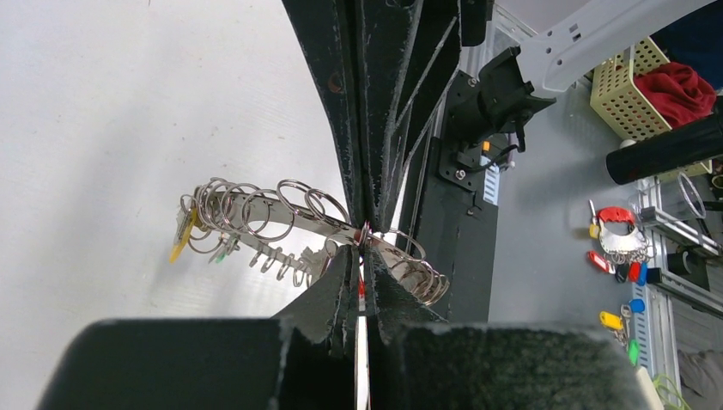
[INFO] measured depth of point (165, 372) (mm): 31
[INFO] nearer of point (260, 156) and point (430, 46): point (430, 46)
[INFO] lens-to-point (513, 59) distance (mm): 427
